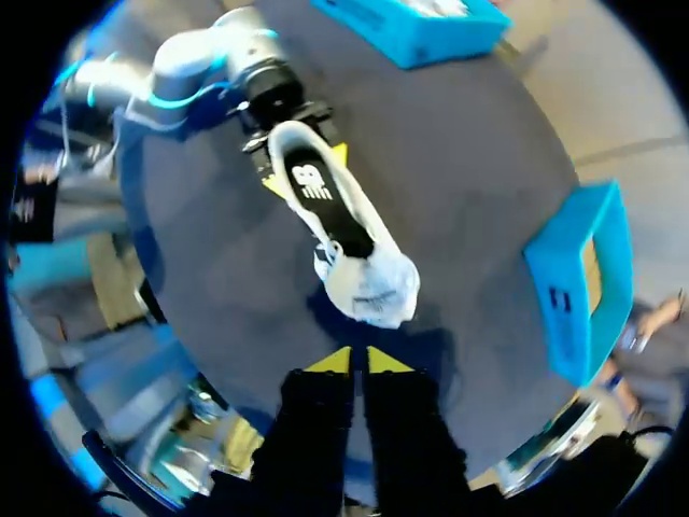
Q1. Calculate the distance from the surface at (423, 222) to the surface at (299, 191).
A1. Looks like 18.7 cm.

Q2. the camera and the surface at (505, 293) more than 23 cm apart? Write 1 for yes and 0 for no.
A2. 1

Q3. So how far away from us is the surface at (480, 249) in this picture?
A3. The depth is 34.4 cm.

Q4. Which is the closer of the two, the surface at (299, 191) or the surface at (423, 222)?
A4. The surface at (299, 191), I think.

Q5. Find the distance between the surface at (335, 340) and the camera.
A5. 34.0 cm, roughly.

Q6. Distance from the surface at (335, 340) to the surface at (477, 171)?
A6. Looks like 37.1 cm.

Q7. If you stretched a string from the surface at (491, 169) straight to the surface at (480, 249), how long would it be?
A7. It's about 15.0 cm.

